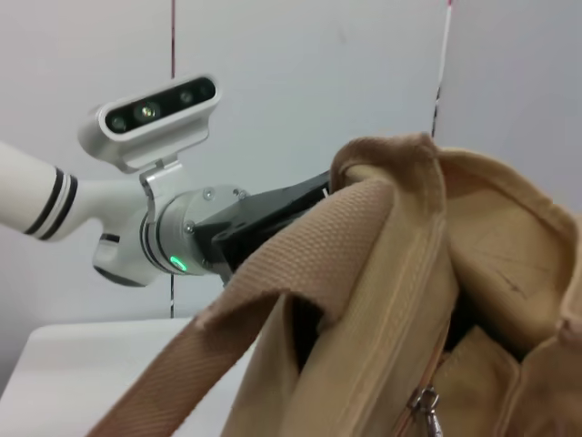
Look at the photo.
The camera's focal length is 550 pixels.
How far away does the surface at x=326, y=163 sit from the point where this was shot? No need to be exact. 83 centimetres
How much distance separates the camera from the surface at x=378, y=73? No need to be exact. 80 centimetres
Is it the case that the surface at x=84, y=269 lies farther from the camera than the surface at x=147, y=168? Yes
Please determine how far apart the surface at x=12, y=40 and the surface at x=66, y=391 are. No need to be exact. 43 centimetres
